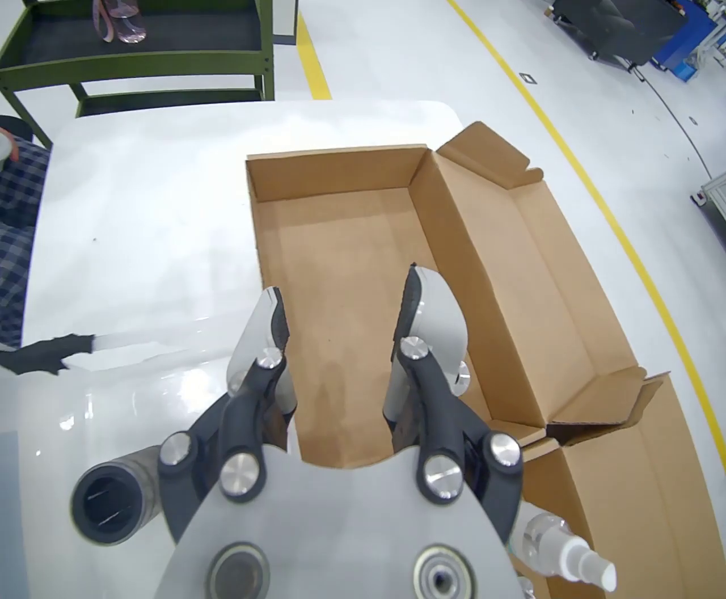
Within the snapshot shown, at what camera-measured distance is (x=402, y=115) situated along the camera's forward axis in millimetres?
430

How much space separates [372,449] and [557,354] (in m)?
0.221

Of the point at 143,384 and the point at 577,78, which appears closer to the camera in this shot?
the point at 143,384

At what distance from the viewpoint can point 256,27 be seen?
739mm

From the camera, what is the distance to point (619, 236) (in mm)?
1386

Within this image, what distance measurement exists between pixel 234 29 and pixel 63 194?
0.756 m

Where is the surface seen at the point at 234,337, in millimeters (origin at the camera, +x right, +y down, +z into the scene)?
(-119, 49, 277)

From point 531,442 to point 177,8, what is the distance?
1257 mm

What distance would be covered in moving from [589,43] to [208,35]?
3659mm

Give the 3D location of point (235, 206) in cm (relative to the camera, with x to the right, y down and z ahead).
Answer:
(-14.1, -10.3, 33.0)

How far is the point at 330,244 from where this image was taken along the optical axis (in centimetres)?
32.7

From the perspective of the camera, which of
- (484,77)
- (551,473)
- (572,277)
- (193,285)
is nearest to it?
(551,473)

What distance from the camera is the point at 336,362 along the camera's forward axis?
0.921 ft

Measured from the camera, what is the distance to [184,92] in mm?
934

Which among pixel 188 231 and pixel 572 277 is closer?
pixel 188 231

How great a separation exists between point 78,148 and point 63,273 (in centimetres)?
17.8

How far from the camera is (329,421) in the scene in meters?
0.261

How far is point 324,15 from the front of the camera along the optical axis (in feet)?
5.240

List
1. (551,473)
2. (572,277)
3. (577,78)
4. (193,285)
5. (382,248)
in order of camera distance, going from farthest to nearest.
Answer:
1. (577,78)
2. (572,277)
3. (382,248)
4. (193,285)
5. (551,473)

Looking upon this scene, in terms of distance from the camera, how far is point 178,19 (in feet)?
2.302

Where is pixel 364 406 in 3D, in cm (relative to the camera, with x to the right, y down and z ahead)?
(1.3, 11.6, 27.0)

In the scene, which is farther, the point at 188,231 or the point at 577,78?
the point at 577,78

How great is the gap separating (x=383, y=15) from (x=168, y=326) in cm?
244.9
